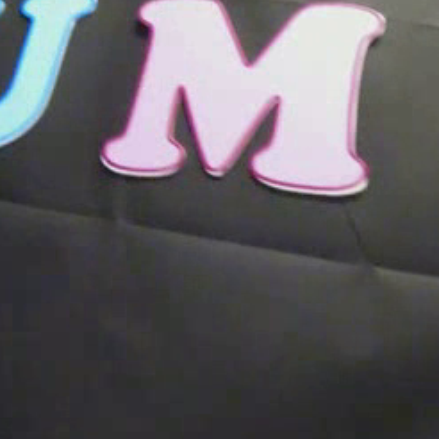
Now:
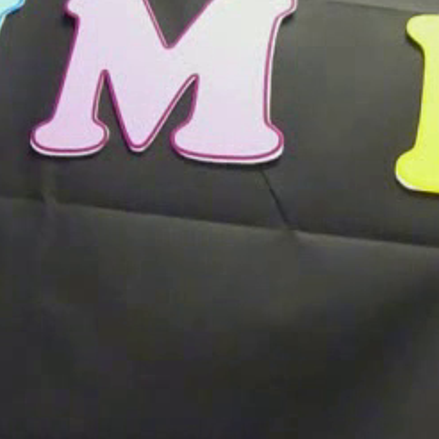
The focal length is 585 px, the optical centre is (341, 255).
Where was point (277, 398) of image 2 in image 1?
[343, 433]
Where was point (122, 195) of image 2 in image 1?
[196, 219]
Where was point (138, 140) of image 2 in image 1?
[215, 163]
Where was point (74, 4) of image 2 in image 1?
[148, 12]
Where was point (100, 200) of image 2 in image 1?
[173, 223]
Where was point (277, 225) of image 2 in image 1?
[356, 259]
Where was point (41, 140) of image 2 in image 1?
[113, 156]
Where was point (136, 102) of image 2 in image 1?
[214, 122]
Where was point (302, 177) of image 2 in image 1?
[384, 210]
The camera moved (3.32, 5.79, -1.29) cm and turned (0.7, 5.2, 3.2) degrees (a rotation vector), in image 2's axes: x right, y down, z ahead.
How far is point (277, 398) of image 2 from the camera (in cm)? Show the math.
Same point in image 1: (343, 433)
Lens distortion: too large to triangulate
Depth ~ 68.6 cm
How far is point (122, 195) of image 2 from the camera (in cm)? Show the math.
Same point in image 1: (196, 219)
Lens distortion: too large to triangulate
Depth ~ 71.2 cm
